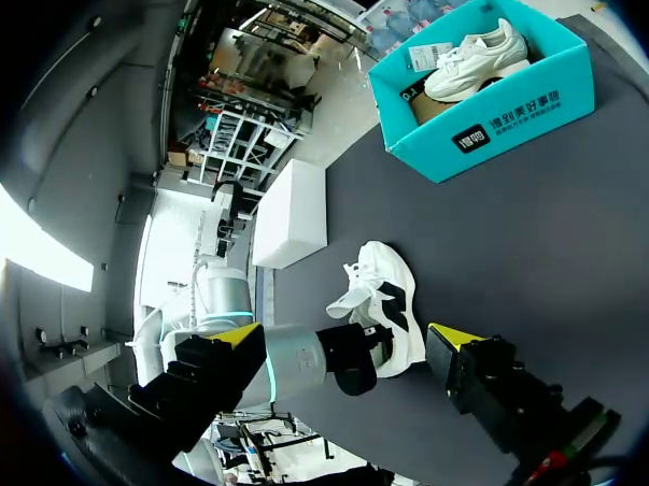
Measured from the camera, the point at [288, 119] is 309.4cm away.
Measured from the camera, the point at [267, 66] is 380.4cm away.
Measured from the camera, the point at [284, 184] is 76.8cm away.
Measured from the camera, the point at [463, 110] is 22.8cm away.
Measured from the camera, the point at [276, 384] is 20.3cm away.
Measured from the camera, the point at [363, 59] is 232.0cm away.
